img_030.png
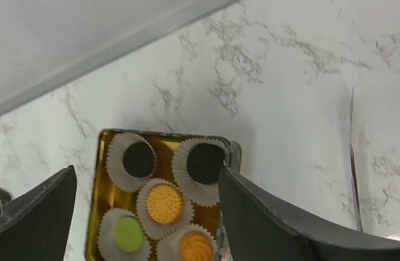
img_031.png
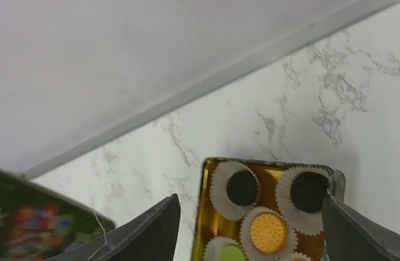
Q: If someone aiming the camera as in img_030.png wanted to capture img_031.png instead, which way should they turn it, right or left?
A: left
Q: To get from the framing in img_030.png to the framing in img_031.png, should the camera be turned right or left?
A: left
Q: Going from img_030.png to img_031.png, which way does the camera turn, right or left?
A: left
